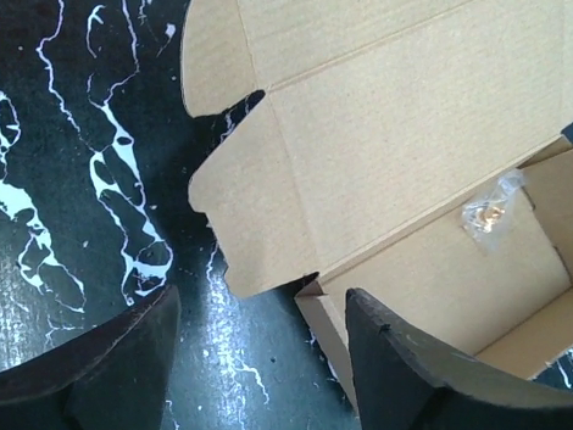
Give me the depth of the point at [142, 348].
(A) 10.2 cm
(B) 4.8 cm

(A)

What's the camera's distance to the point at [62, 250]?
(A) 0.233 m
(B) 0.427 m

(A)

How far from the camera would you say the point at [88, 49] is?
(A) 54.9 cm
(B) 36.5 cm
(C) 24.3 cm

(C)

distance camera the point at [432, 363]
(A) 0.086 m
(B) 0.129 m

(A)

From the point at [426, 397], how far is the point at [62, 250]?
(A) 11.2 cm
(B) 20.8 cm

(B)

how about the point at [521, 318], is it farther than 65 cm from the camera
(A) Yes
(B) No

(B)

